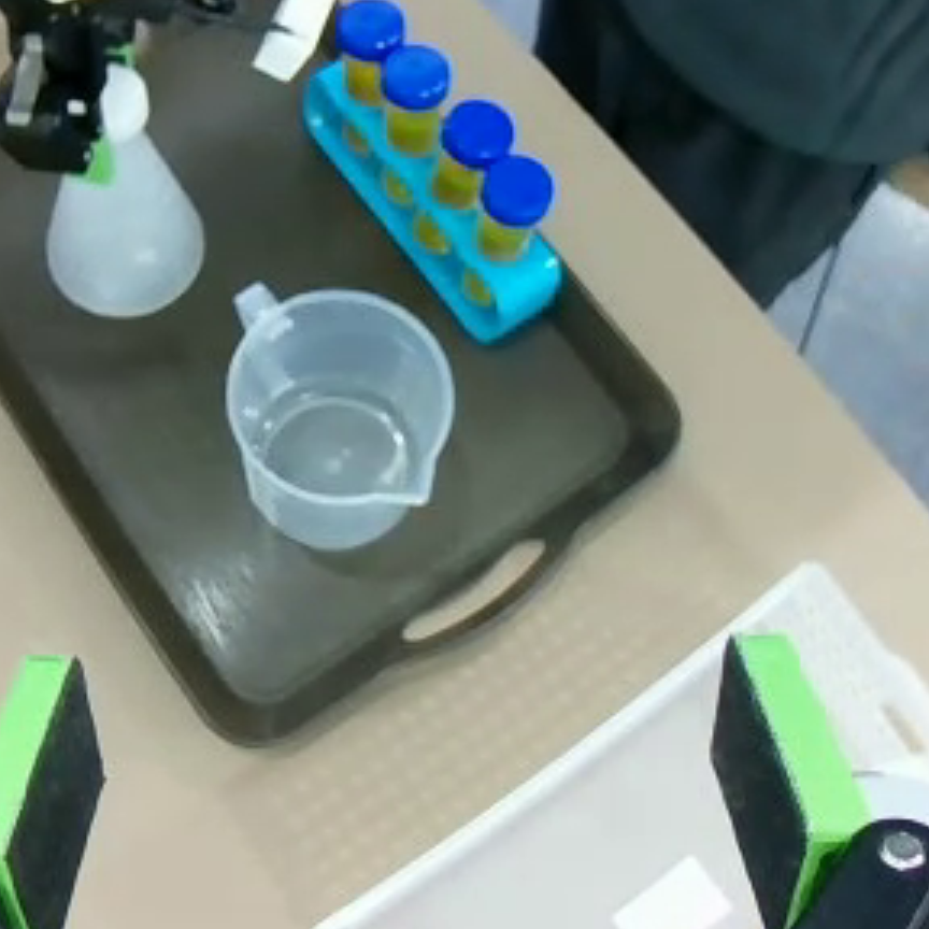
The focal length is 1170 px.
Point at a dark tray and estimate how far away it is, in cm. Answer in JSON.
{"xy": [269, 627], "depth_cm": 56.1}
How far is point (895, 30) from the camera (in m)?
0.572
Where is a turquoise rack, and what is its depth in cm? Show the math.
Location: (491, 295)
Opposite edges: (330, 65), (531, 318)
Apparent size = √((531 − 330)² + (318 − 65)²) = 323 px
Real size ≈ 17.4 cm
Depth = focal length × real size / apparent size = 1170 × 17.4 / 323 = 63.0 cm
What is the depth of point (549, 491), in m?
0.597
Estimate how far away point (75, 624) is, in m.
0.559
